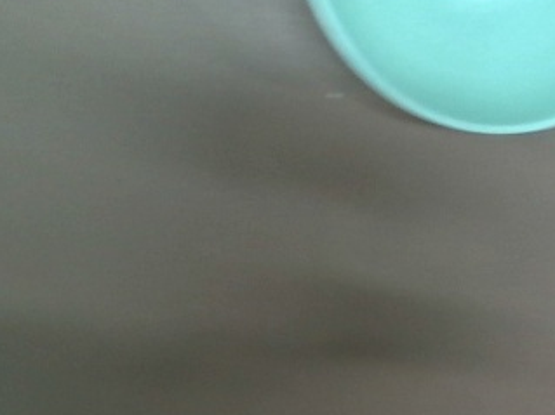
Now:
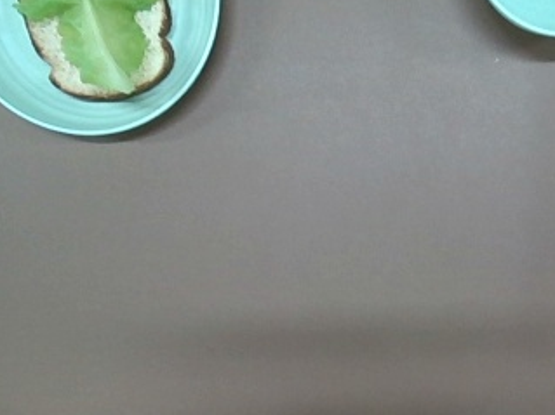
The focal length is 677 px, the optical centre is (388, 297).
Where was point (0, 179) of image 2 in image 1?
out of view
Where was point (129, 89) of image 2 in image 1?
out of view
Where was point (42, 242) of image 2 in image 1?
out of view
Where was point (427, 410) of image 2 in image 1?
out of view
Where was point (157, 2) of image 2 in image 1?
out of view
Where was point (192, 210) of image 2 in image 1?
out of view
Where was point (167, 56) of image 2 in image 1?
out of view
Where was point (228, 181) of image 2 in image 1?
out of view
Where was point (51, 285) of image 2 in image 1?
out of view
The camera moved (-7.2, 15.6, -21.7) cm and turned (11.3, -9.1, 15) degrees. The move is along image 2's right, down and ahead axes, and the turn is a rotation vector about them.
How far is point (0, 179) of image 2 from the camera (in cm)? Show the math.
Match in image 1: out of view, so can't triangulate
Estimated depth: about 52.8 cm
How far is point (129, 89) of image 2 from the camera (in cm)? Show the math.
Match in image 1: out of view, so can't triangulate
Estimated depth: about 48.3 cm
